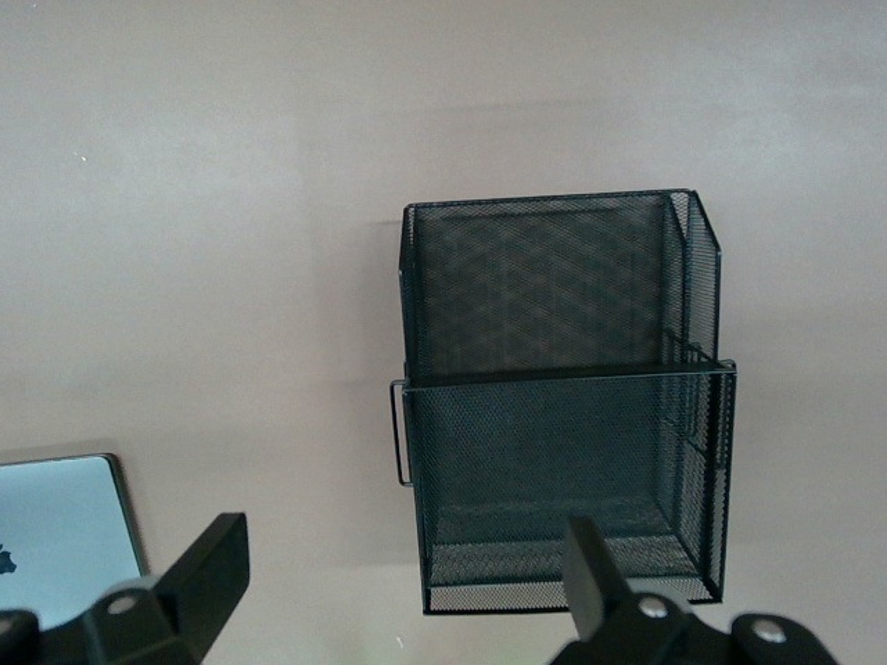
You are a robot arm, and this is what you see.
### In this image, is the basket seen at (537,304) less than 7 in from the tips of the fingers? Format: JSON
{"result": false}

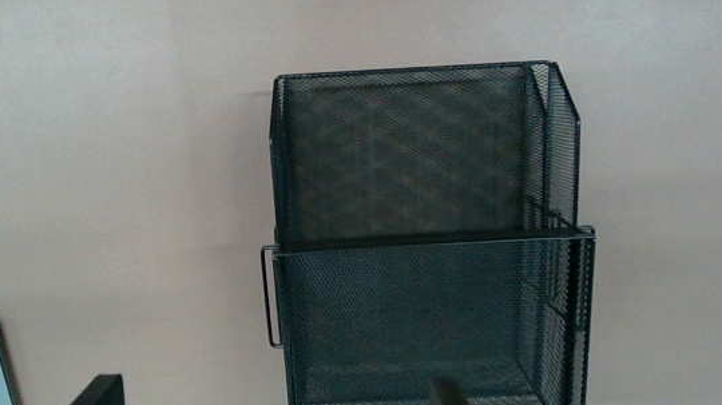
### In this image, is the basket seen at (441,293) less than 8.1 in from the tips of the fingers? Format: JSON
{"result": false}

